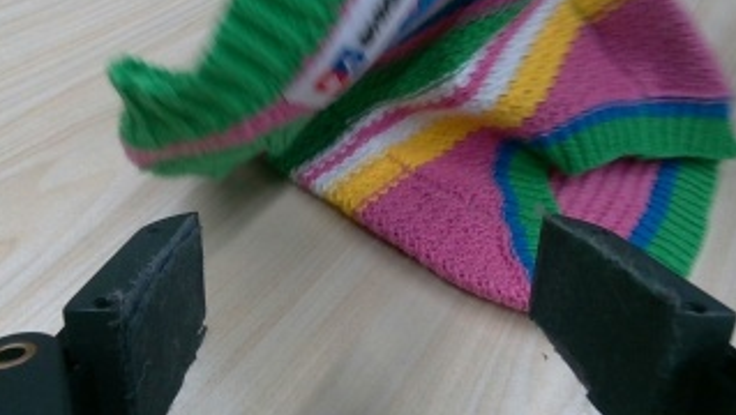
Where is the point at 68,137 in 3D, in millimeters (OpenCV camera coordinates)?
(-120, -28, 190)

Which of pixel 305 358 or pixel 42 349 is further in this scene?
pixel 305 358

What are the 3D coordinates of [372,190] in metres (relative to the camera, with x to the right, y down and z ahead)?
(0.001, -0.006, 0.189)

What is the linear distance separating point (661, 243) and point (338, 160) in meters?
0.125

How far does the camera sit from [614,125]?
0.215 m

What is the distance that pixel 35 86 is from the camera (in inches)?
8.07

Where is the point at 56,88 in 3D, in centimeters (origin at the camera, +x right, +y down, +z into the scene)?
(-13.6, -5.2, 20.6)

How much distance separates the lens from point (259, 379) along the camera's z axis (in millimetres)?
143

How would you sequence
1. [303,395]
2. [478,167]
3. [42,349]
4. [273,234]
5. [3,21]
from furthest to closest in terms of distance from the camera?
1. [3,21]
2. [478,167]
3. [273,234]
4. [303,395]
5. [42,349]

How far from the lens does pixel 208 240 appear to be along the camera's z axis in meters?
0.170

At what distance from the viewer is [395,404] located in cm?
14.5

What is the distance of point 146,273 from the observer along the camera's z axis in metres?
0.072

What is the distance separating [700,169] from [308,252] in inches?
6.77

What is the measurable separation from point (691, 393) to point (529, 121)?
0.478ft

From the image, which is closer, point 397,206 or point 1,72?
point 397,206

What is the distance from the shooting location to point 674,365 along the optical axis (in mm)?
71

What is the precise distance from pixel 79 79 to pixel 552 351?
0.219 metres

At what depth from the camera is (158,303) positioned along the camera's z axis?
7.4cm

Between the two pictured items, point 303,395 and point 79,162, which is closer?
point 303,395

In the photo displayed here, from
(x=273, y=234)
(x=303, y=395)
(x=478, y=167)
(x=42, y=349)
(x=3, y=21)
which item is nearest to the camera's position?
(x=42, y=349)

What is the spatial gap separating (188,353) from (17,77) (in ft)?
0.622

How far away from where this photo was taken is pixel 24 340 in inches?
2.48

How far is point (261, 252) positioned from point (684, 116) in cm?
19.0
